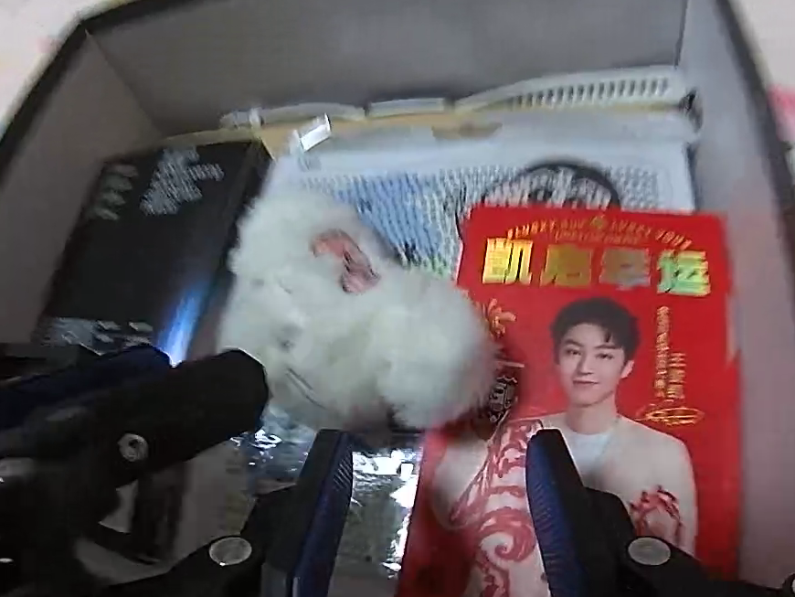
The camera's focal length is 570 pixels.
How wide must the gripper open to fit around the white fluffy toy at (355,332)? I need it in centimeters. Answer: 5.6
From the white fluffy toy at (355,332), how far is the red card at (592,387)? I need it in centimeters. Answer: 7.1
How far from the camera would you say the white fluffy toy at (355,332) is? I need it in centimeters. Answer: 15.4
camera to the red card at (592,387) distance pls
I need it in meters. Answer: 0.162
